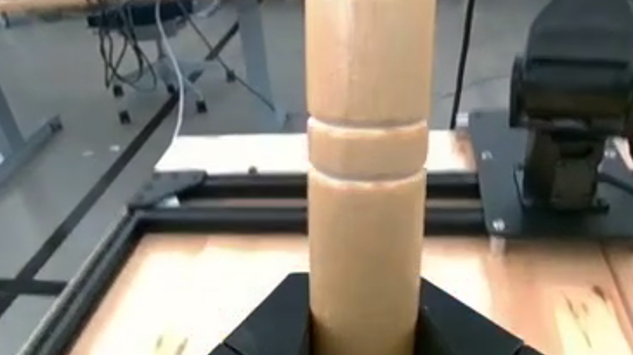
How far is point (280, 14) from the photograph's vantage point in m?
3.929

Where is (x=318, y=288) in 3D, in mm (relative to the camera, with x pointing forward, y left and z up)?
(85, 0, -17)

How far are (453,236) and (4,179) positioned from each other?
243.5cm

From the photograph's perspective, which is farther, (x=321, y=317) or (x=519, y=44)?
(x=519, y=44)

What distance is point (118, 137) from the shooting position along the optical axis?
103.33 inches

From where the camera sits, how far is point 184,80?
289.9 cm

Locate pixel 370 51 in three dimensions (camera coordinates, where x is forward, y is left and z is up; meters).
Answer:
(0.073, -0.007, 0.016)

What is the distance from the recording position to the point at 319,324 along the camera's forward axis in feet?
0.281

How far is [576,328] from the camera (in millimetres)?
369

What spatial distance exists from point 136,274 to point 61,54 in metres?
3.673

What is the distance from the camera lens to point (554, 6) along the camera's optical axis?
382 millimetres

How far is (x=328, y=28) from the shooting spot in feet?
0.241

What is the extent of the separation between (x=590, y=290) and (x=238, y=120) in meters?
2.276

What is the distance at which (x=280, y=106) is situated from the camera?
2.696m

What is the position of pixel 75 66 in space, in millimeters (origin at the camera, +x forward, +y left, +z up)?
(3476, 1493, 684)

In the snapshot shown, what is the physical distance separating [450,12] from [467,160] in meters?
3.338

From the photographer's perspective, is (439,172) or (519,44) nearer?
(439,172)

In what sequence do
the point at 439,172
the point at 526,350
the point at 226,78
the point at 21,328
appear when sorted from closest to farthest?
the point at 526,350 → the point at 439,172 → the point at 21,328 → the point at 226,78

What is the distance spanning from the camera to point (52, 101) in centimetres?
308.2

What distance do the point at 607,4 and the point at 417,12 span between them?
35.8 cm

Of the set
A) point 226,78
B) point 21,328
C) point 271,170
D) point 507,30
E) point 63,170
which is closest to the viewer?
point 271,170

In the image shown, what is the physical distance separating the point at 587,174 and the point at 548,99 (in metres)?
0.073

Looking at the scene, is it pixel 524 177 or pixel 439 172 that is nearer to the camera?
pixel 524 177
